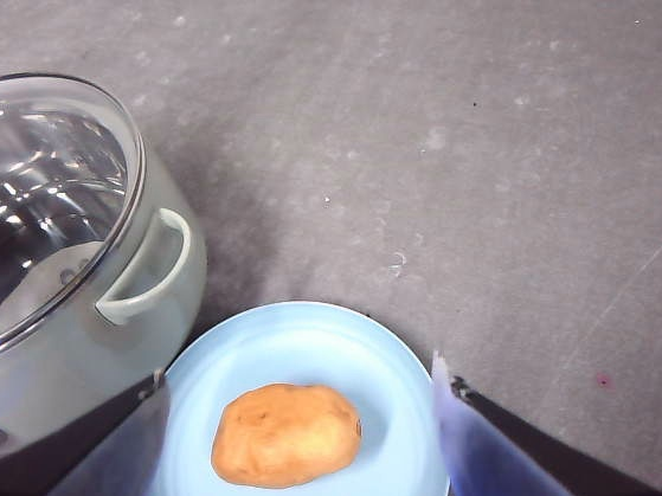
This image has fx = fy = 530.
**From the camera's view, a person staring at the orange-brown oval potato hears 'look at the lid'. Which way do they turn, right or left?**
Left

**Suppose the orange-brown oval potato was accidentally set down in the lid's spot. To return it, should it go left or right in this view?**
Right

